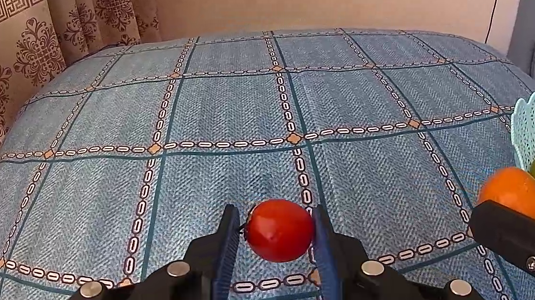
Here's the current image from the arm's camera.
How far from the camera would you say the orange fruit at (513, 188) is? About 9.0 centimeters from the camera.
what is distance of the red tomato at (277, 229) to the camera That's 10.7 centimeters.
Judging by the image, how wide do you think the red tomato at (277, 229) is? It measures about 2.6 centimeters.
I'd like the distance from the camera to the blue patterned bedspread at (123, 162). That's 24.0 centimeters.
